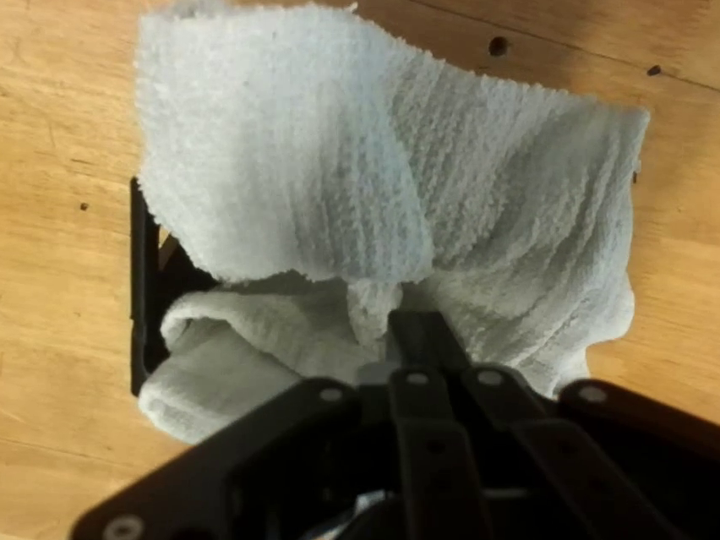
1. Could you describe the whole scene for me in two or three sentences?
Pale, textured cloth lies in loose folds over a black object with a straight edge, on a light wooden surface with a few dark holes. The black, jointed fingers of a gripper come in from the bottom of the view and meet near the cloth.
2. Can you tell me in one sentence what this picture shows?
A black robotic gripper reaches toward crumpled pale cloth draped over a black frame-like object on a wooden surface.
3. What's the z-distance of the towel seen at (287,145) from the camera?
Roughly 15.8 centimeters.
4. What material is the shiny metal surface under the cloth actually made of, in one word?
Wood
